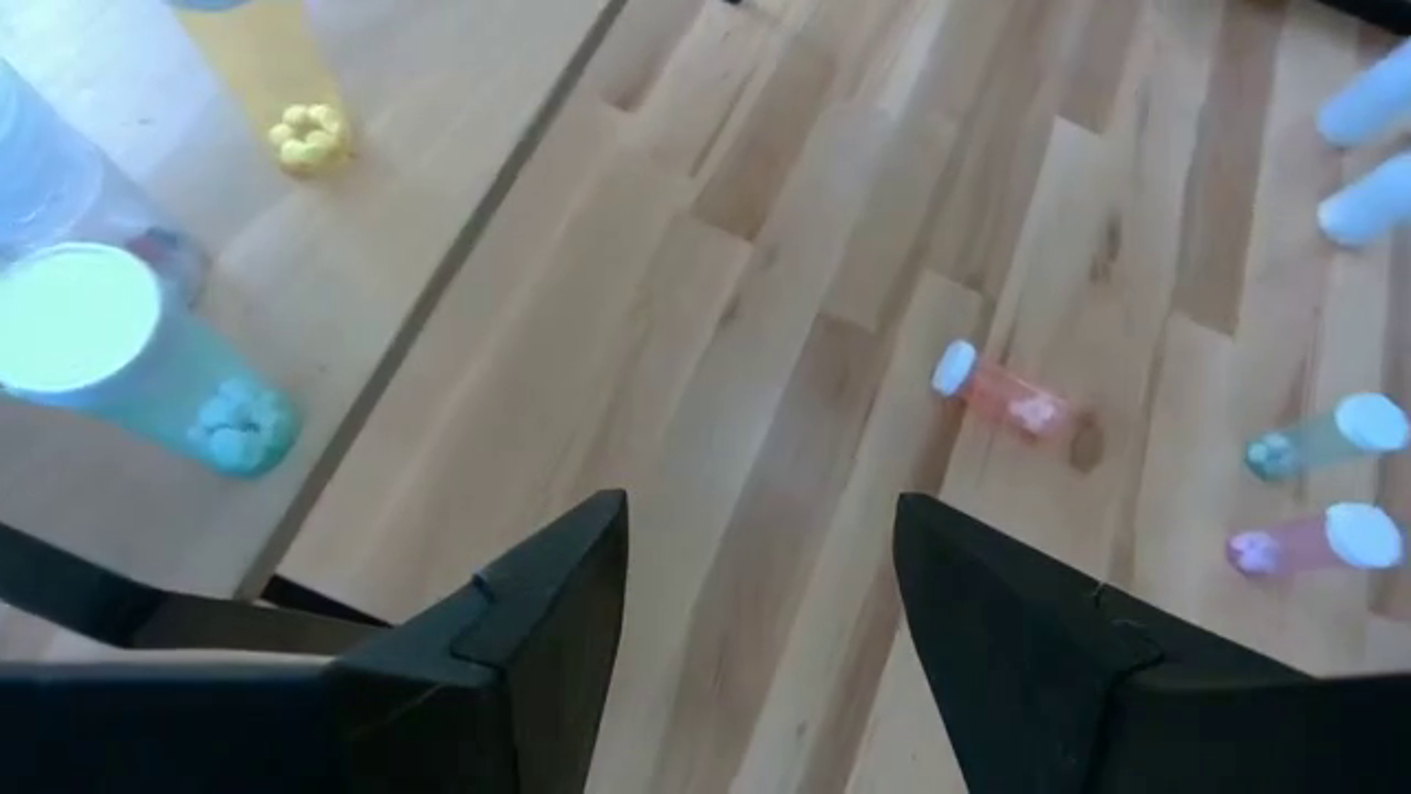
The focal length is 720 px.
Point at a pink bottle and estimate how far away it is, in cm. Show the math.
Location: (997, 393)
Endpoints: (940, 360), (1062, 431)
Size in the image = sqrt((1062 - 940)**2 + (431 - 360)**2) = 141 px
Actual size ~ 7.4 cm
Depth = focal length * actual size / size in the image = 720 * 7.4 / 141 = 37.8 cm
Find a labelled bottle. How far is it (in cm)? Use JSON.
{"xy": [71, 199], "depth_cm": 13.6}
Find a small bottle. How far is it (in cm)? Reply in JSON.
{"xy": [1363, 428], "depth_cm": 31.4}
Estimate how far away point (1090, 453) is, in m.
0.359
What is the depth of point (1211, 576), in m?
0.346
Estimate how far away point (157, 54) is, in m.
0.198
